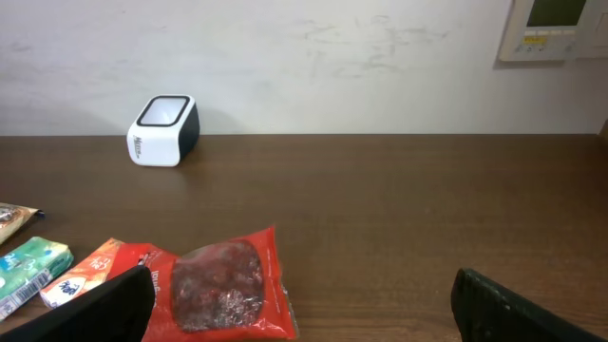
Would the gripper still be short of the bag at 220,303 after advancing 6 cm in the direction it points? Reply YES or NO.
YES
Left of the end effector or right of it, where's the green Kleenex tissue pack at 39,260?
My answer: left.
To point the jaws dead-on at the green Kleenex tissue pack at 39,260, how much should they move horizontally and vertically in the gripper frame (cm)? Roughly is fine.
You'd move 26 cm to the left and 13 cm down.
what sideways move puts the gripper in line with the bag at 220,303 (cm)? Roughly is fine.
7 cm to the left or so.
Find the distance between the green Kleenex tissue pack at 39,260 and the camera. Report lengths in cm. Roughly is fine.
Approximately 30 cm.
